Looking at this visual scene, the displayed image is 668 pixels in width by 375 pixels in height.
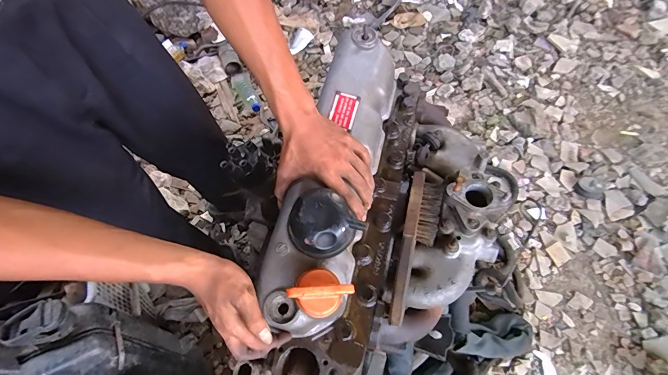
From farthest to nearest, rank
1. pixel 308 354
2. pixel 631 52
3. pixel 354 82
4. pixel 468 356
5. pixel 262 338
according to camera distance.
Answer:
pixel 631 52, pixel 468 356, pixel 354 82, pixel 308 354, pixel 262 338

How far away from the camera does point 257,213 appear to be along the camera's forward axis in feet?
2.698

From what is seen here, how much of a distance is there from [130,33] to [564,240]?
1132 millimetres

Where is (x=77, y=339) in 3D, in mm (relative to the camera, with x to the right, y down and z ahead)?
(-425, 252, 572)

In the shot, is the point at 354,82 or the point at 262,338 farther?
the point at 354,82

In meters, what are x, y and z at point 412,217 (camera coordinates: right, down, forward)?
(0.116, 0.045, 0.507)

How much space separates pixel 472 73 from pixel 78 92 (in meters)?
1.268

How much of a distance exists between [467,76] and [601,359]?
97.0cm

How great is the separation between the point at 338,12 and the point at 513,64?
0.756 meters

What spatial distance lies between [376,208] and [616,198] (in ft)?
2.988

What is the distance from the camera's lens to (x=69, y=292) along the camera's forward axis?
0.696 metres

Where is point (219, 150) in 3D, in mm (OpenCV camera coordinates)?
(-254, -81, 767)

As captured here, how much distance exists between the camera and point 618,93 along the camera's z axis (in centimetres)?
117.8

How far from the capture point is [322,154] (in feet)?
1.438

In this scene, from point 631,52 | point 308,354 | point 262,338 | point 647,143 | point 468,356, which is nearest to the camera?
point 262,338

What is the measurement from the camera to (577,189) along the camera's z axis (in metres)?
1.054

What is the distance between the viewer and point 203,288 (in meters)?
0.391

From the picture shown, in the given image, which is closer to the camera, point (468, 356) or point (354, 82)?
point (354, 82)

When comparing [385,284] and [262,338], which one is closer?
[262,338]

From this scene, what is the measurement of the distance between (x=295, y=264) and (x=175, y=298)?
0.699 meters

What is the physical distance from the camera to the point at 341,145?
44.9 centimetres

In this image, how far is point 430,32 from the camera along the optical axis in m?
1.425

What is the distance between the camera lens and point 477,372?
2.590ft
